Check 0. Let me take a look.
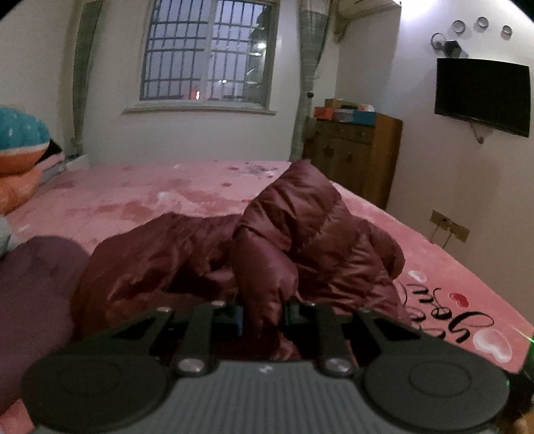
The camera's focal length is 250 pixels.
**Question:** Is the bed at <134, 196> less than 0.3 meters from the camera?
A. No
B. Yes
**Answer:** A

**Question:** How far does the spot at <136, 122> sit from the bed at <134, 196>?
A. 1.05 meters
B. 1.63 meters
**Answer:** B

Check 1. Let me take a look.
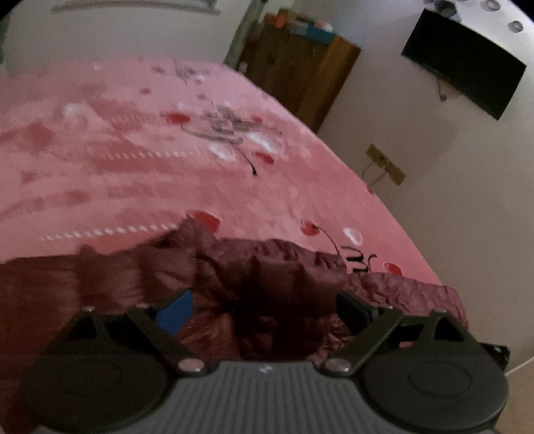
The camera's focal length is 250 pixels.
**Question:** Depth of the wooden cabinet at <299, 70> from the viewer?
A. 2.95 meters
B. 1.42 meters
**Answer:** B

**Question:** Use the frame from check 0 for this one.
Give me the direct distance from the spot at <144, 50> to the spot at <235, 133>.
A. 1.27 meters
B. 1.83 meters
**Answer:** A

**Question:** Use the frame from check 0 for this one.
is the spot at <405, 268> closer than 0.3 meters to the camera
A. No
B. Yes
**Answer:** A

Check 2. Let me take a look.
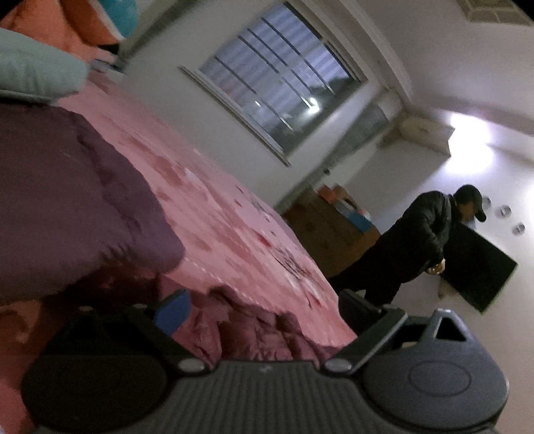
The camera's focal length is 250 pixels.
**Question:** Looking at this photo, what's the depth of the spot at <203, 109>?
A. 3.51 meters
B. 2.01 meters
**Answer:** B

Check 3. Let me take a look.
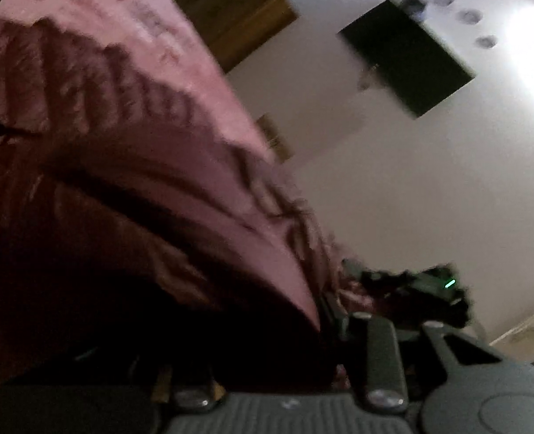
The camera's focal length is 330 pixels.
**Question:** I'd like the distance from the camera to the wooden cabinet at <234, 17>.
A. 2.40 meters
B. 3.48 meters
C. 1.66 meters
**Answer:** C

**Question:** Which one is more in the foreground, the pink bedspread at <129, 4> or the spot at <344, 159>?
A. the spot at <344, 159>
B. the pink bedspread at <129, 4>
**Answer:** B

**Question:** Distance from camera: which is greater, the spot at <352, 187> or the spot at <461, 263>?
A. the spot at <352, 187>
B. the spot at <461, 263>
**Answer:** A

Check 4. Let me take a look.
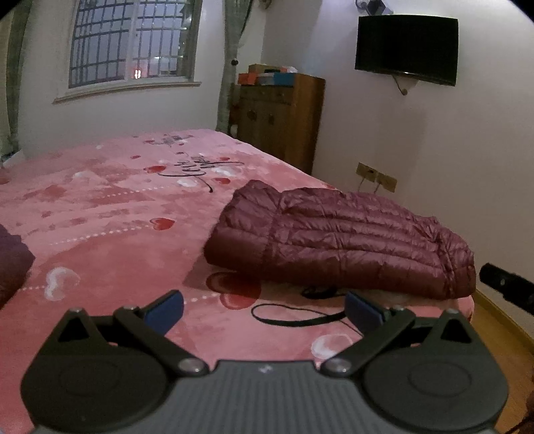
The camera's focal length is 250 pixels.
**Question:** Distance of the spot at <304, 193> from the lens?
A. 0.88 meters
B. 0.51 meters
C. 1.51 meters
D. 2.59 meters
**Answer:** B

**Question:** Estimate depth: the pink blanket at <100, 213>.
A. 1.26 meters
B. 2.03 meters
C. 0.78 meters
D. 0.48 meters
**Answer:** D

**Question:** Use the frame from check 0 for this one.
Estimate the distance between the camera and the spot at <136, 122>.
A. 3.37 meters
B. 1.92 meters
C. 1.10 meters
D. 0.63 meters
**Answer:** B

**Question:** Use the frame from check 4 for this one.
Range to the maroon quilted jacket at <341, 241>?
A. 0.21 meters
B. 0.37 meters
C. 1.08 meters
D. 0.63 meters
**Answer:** B

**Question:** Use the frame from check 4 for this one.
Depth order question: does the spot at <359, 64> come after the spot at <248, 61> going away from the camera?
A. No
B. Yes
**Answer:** A

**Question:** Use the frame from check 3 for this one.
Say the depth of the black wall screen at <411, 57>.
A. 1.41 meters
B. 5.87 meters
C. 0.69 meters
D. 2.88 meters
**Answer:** A

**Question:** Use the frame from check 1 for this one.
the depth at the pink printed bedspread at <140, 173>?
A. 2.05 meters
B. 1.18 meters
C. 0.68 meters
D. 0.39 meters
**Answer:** D

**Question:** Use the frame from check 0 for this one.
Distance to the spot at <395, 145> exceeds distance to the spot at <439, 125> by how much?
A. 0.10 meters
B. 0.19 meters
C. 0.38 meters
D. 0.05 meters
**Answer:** C

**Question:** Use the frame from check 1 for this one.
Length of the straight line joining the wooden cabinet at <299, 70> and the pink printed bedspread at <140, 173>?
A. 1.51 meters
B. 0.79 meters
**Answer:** A

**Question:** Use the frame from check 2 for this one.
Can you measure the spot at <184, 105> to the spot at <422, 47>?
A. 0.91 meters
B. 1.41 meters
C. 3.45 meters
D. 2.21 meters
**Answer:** D

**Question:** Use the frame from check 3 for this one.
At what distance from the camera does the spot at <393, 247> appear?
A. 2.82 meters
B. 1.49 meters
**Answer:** B

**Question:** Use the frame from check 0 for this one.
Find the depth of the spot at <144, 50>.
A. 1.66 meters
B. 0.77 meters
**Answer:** A

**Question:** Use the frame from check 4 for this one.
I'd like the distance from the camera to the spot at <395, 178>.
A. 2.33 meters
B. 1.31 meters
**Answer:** B

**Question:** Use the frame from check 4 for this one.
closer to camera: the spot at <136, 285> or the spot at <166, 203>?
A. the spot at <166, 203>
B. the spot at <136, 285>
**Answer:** B

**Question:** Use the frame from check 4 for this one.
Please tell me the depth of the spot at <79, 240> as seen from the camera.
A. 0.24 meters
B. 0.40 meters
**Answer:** B

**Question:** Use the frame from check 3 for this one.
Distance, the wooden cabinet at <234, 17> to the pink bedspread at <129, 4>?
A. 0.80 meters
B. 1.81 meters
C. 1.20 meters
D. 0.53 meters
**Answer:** C

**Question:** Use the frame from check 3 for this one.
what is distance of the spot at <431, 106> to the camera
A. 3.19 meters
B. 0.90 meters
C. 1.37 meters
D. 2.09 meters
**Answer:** C

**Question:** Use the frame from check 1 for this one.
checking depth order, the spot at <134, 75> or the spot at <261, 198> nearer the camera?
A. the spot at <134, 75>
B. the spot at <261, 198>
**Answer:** B

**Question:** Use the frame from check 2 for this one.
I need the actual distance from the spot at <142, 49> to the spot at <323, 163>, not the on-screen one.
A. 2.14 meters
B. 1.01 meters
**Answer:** A

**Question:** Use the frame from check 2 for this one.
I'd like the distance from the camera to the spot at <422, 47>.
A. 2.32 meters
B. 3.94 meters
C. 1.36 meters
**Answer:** C

